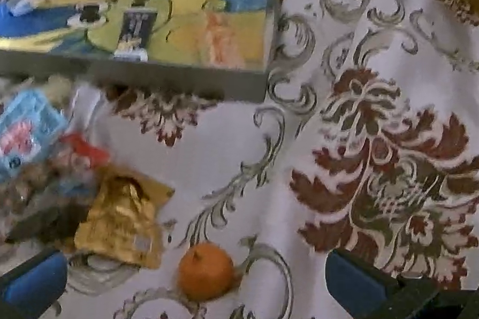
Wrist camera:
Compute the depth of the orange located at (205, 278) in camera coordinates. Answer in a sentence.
Seen from the camera, the orange located at (205, 278) lies at a depth of 24.1 cm.
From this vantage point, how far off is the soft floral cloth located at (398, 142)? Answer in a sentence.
The soft floral cloth located at (398, 142) is at a depth of 26.4 cm.
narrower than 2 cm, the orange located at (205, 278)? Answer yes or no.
no
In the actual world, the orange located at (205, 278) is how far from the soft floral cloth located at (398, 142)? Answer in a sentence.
Measured in 3D, the distance from the orange located at (205, 278) to the soft floral cloth located at (398, 142) is 16.6 cm.
